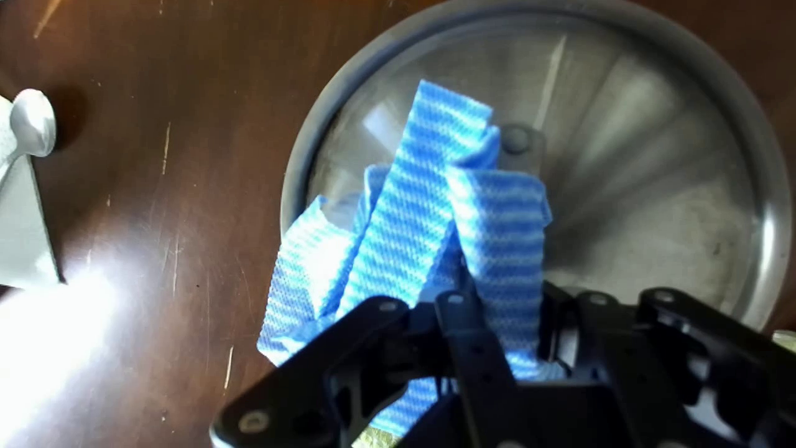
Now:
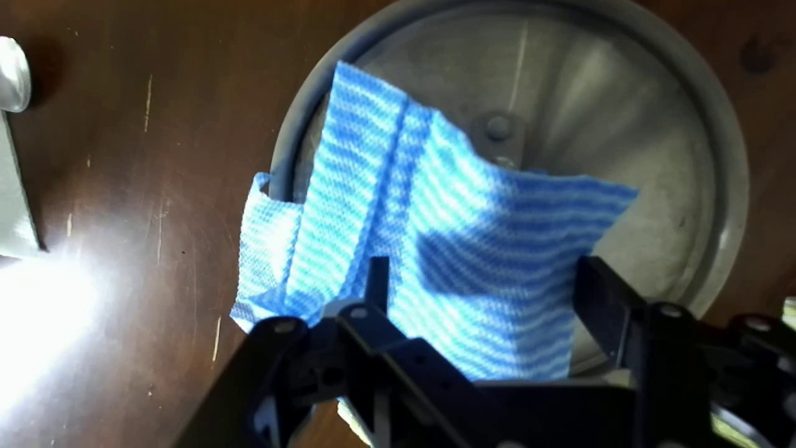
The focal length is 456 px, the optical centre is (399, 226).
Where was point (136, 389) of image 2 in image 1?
[150, 414]
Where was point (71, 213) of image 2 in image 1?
[90, 248]
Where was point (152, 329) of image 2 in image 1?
[167, 358]
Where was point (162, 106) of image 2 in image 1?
[179, 151]
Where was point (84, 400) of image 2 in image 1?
[100, 425]
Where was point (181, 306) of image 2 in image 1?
[194, 336]
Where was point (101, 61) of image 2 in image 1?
[122, 109]
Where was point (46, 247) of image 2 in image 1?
[65, 280]
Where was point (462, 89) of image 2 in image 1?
hidden
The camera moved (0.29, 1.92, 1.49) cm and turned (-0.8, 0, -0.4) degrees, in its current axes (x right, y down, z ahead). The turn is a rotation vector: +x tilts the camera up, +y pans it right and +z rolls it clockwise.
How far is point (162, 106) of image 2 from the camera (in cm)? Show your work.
In image 1: (179, 151)
Lens distortion: small
Without the rotation = (179, 151) rotated by (0.8, 0, 0.4) degrees = (179, 143)
Shift in y = 143 - 106 = 37 px
Pixels from centre = 143 - 226 = -83 px
Depth = (focal length * move down - pixels from centre * move ahead) / shift = (456 * 1.92 - (-83) * 1.49) / 37 = (875.52 - (-123.67)) / 37 = 999.19 / 37 = 27.0 cm
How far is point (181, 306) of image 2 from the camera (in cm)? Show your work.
In image 1: (194, 336)
Lens distortion: small
Without the rotation = (194, 336) rotated by (0.8, 0, 0.4) degrees = (194, 328)
Shift in y = 328 - 306 = 22 px
Pixels from centre = 328 - 226 = 102 px
Depth = (focal length * move down - pixels from centre * move ahead) / shift = (456 * 1.92 - 102 * 1.49) / 22 = (875.52 - 151.98) / 22 = 723.54 / 22 = 32.9 cm
